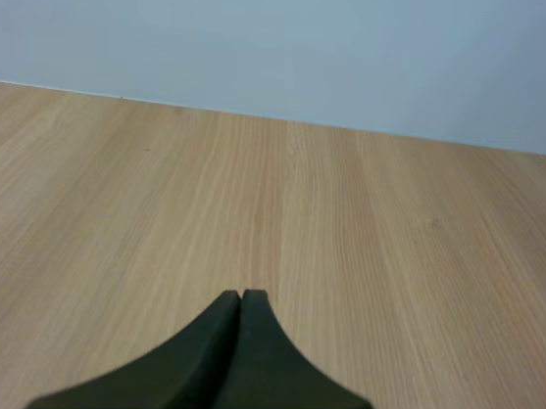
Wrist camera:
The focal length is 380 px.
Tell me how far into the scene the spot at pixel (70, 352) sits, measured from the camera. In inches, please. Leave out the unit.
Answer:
8.6
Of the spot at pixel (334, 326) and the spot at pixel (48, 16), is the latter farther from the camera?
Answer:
Yes
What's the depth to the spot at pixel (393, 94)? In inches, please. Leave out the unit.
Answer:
17.3
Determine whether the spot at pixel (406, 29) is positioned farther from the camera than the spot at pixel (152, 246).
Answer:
Yes
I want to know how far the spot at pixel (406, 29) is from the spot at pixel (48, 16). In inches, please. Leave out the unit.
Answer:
15.0
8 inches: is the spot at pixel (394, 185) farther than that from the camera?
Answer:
Yes
